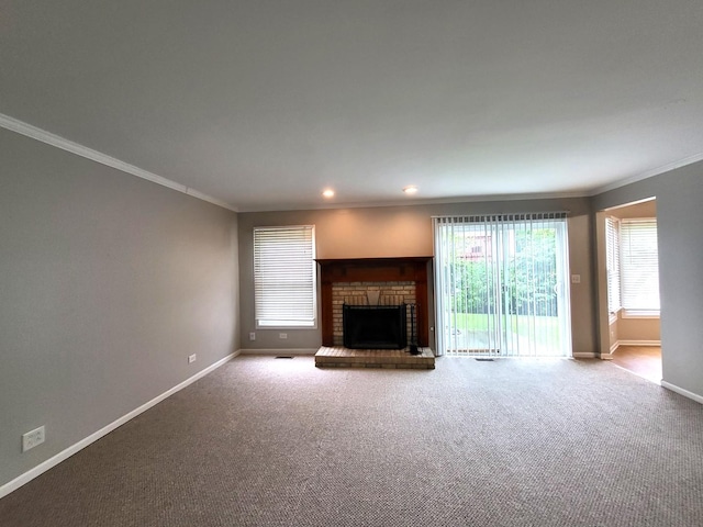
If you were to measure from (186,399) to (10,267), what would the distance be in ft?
6.57

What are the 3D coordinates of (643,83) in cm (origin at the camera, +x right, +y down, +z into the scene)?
(168, -103, 168)

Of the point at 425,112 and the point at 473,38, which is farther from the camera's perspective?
the point at 425,112

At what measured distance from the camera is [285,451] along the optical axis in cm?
227

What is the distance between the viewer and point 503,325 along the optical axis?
4453mm

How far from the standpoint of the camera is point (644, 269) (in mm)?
4879

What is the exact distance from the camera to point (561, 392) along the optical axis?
127 inches

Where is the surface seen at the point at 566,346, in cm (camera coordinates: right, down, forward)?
(322, 124, 438)

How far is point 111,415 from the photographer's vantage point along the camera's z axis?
8.66ft

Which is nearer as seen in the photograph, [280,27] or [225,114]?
[280,27]

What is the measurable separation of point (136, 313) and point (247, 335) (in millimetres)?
2165

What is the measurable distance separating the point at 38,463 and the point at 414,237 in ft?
15.0

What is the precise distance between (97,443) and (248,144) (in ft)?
9.17

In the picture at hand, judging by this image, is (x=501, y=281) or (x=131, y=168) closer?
(x=131, y=168)

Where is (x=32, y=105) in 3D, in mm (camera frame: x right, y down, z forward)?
(-1967, -972, 1800)

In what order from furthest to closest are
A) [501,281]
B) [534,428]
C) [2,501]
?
[501,281] > [534,428] > [2,501]

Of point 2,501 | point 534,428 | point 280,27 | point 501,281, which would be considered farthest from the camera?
point 501,281

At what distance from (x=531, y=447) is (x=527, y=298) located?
8.56 feet

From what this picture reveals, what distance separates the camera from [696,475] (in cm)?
193

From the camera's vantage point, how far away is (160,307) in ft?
10.6

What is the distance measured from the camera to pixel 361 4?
1151 millimetres

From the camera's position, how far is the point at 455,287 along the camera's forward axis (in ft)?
15.0

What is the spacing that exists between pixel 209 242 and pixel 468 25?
3.93m
